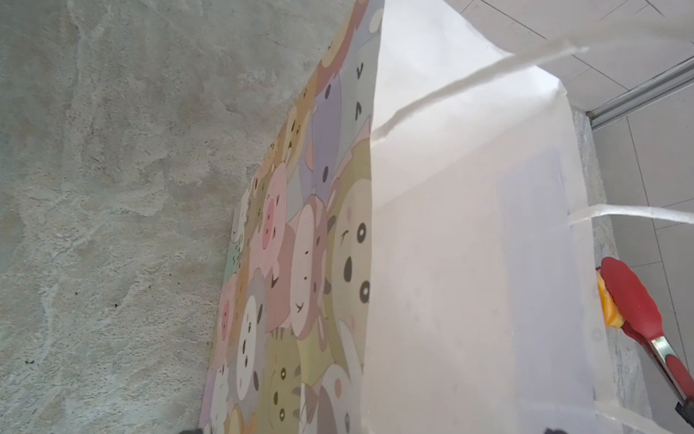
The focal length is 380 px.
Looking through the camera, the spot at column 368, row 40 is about 13 centimeters away.
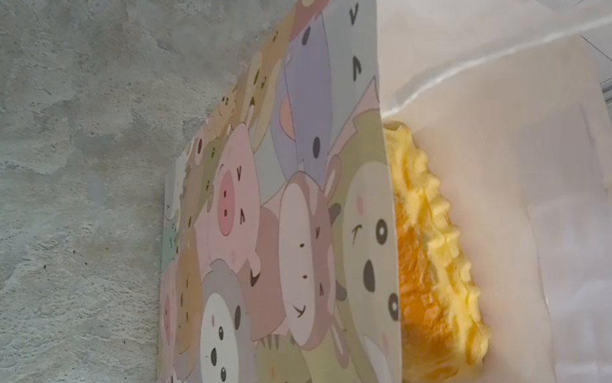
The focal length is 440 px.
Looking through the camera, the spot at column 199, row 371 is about 24 centimeters away.
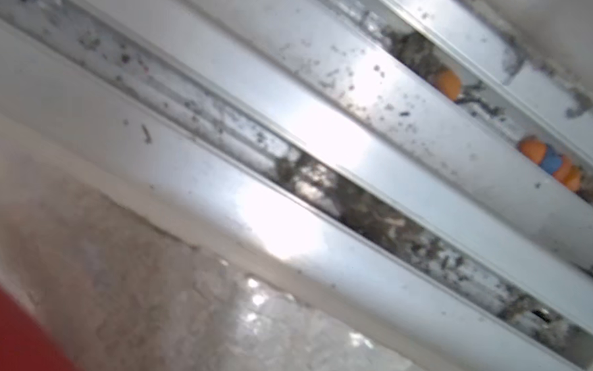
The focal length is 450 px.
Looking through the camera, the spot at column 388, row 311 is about 11 centimeters away.
